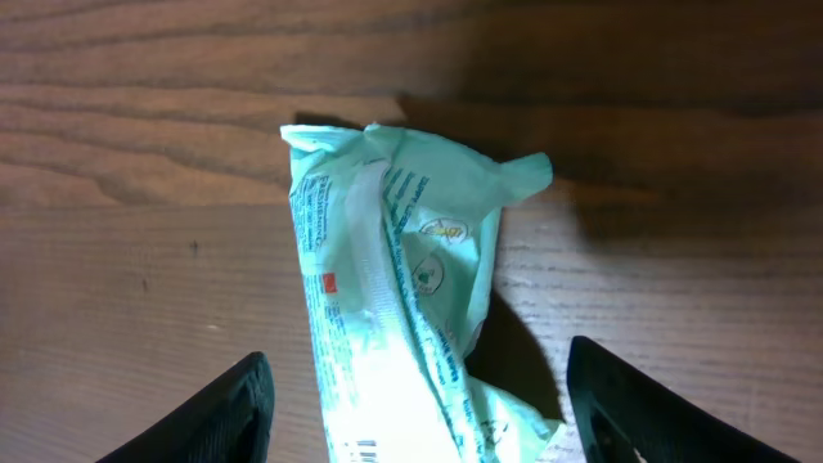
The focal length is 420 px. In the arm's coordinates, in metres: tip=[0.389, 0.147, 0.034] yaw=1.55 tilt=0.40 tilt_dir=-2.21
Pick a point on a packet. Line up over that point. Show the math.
Packet: pixel (391, 309)
Spot straight below the gripper: (414, 371)
Gap right in the image ~ -0.005 m
Gap up in the image ~ 0.015 m
Image right, in the arm's axes = (cos(yaw), sin(yaw)) = (cos(1.55), sin(1.55)) = (0.021, 1.000)
Image up, in the arm's axes = (-sin(yaw), cos(yaw)) = (-1.000, 0.021)
Move = gap right * image right + gap up * image up = -0.005 * (0.021, 1.000) + 0.015 * (-1.000, 0.021) = (-0.015, -0.005) m
New position = tip + move = (0.389, 0.147) + (-0.015, -0.005) = (0.374, 0.142) m
Distance to move = sqrt((-0.015)**2 + (-0.005)**2) = 0.016 m
Lined up before moving (within 0.02 m)? 0.016 < 0.02, so yes
